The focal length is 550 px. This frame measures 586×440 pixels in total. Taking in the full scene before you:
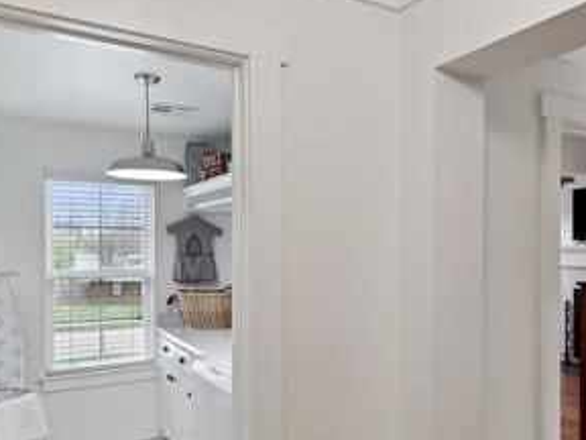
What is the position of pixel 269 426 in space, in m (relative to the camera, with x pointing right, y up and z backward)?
(-0.05, -0.58, -1.52)

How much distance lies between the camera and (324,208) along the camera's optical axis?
65.0 inches

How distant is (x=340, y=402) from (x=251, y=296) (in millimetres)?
444

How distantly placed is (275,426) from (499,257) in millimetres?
1030

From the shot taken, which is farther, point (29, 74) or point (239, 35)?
point (29, 74)

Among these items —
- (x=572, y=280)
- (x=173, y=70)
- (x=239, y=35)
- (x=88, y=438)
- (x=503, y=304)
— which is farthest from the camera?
(x=572, y=280)

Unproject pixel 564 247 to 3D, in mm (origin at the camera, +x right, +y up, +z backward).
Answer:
(3535, -356, -6611)

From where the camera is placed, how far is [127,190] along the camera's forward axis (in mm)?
4693

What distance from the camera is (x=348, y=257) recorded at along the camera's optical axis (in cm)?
167

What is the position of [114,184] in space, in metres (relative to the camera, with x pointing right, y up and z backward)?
(-1.35, 0.26, -4.63)

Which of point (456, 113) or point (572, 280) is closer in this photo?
point (456, 113)

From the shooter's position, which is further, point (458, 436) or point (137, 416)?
point (137, 416)

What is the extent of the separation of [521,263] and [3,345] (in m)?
3.56

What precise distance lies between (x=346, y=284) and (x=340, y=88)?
60 cm

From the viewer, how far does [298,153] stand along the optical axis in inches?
63.8

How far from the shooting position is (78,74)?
322 centimetres

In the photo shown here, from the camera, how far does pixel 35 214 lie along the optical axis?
4.37 metres

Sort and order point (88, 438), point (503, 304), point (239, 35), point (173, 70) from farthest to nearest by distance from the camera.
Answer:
1. point (88, 438)
2. point (173, 70)
3. point (503, 304)
4. point (239, 35)

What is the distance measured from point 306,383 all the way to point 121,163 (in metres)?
2.22

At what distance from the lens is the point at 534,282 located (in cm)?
203

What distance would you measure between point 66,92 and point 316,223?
2.52 meters

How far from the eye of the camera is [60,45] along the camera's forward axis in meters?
2.79

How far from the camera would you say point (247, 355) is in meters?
1.53
